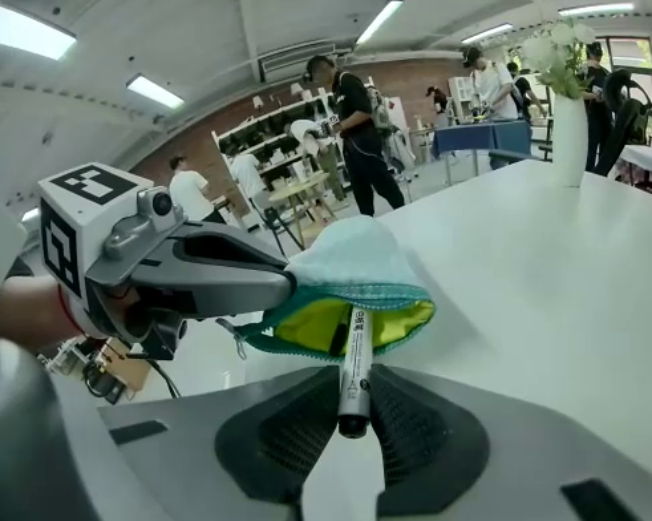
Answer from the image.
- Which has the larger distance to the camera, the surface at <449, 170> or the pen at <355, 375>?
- the surface at <449, 170>
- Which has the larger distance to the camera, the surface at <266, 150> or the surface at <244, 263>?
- the surface at <266, 150>
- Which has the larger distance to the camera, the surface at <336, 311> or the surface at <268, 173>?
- the surface at <268, 173>
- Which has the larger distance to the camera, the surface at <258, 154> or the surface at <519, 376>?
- the surface at <258, 154>
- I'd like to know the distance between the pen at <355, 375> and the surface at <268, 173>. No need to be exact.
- 4032 mm
